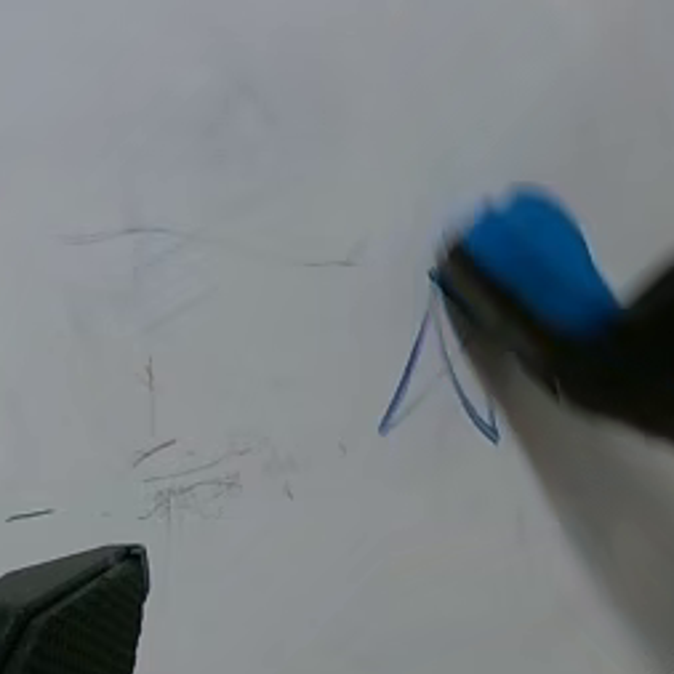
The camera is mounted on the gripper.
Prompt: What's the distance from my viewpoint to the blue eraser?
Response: approximately 0.191 metres

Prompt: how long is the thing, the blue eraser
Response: approximately 0.032 metres

